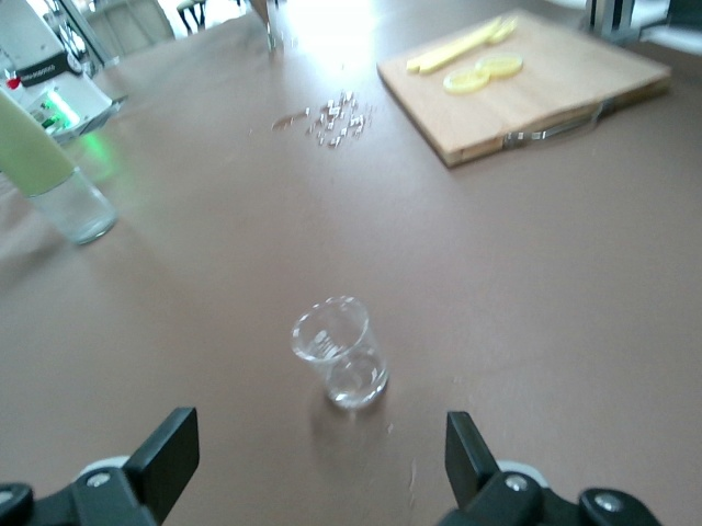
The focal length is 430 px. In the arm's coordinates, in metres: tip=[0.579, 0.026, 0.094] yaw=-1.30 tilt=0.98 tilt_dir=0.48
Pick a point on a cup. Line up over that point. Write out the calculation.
Cup: at (359, 369)
Where the gripper would land: (388, 506)
Gap right in the picture ≈ -0.009 m
Gap up in the picture ≈ 0.076 m
Picture right, in the arm's axes = (cos(yaw), sin(yaw)) = (cos(-1.30), sin(-1.30)) = (0.267, -0.964)
Picture up, in the arm's axes = (-sin(yaw), cos(yaw)) = (0.964, 0.267)
Move = gap right × picture right + gap up × picture up = -0.009 × (0.267, -0.964) + 0.076 × (0.964, 0.267) = (0.071, 0.029) m
Target = tip + move = (0.579, 0.026) + (0.071, 0.029) = (0.650, 0.055) m
Distance to move = √(0.071² + 0.029²) = 0.077 m
Lined up before the move (within 0.02 m)? 0.077 ≥ 0.02, so no
